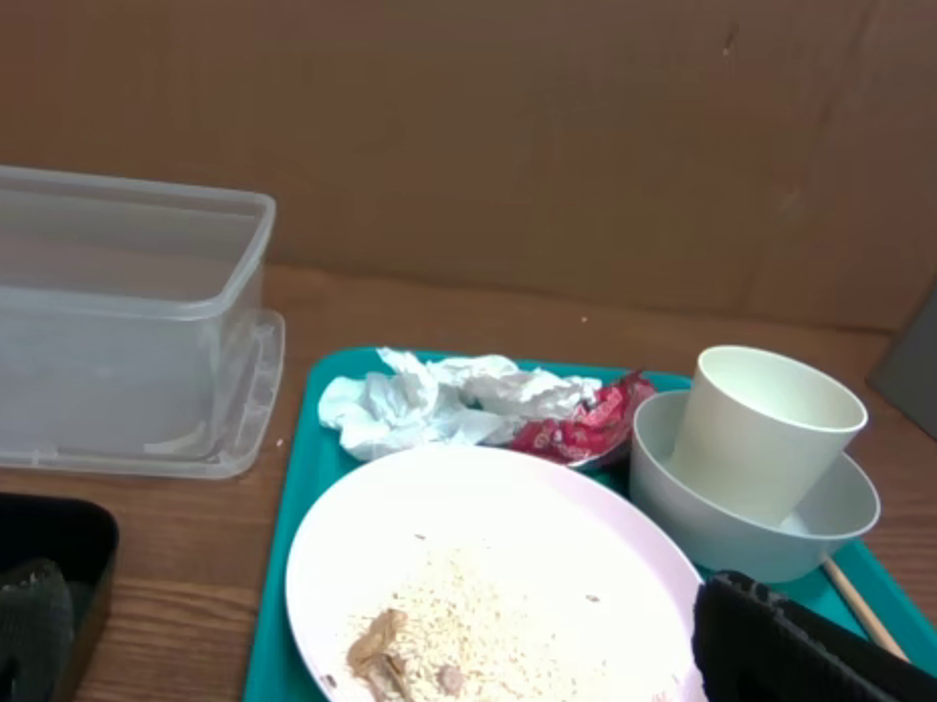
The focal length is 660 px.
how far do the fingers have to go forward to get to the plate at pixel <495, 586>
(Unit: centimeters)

15.6 centimeters.

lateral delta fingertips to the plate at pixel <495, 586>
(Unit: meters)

0.051 meters right.

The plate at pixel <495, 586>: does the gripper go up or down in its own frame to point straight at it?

Down.

